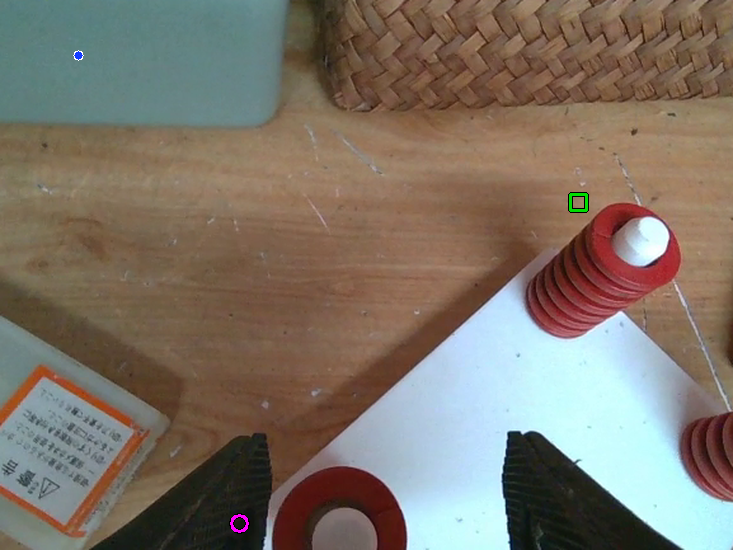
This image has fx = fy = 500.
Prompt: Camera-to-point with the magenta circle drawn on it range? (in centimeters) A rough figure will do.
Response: Approximately 8 centimeters

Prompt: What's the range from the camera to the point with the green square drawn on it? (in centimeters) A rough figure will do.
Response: Approximately 24 centimeters

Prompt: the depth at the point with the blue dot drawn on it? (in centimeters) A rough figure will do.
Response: Approximately 17 centimeters

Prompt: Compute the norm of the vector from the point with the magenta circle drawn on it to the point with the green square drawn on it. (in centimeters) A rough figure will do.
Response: Approximately 21 centimeters

